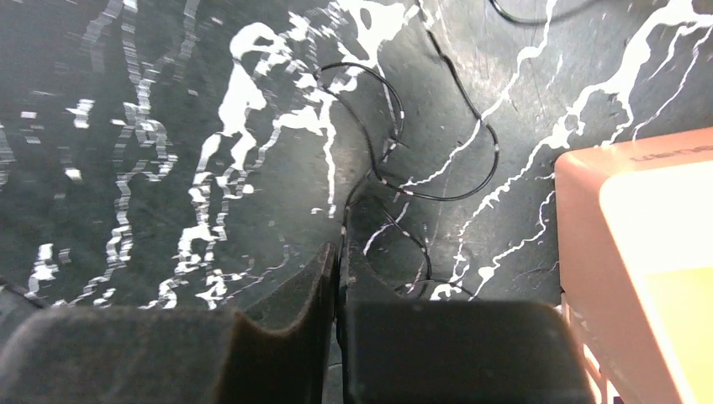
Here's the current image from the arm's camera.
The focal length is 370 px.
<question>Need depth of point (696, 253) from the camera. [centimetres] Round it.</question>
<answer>around 16 centimetres</answer>
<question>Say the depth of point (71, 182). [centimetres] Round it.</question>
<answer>around 19 centimetres</answer>
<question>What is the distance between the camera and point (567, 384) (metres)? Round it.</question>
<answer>around 0.03 metres</answer>
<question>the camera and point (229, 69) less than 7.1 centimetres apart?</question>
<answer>no</answer>
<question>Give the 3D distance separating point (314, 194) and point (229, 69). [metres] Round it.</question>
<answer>around 0.07 metres</answer>
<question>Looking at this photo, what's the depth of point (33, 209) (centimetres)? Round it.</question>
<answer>around 20 centimetres</answer>
